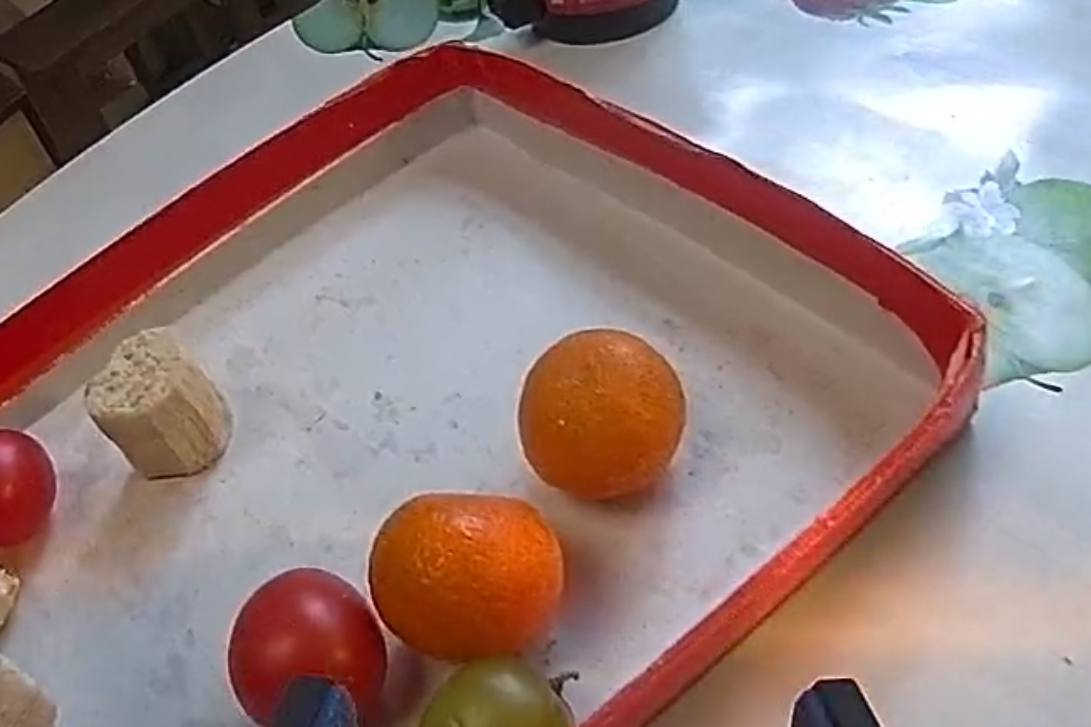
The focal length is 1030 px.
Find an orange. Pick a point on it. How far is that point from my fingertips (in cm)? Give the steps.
Where the fingertips would meet: pixel (574, 719), depth ≈ 12.9 cm
Orange: pixel (600, 396), depth ≈ 20.2 cm
Ahead = object depth − fingertip depth = 20.2 − 12.9 = 7.3 cm
Right of the fingertips ≈ 0.6 cm
Down from the fingertips ≈ -4.4 cm
Straight-line distance = √(ahead² + right² + down²) = √(7.3² + 0.6² + (-4.4)²) = 8.5 cm
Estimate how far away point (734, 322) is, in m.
0.247
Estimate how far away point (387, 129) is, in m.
0.314
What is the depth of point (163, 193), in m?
0.331
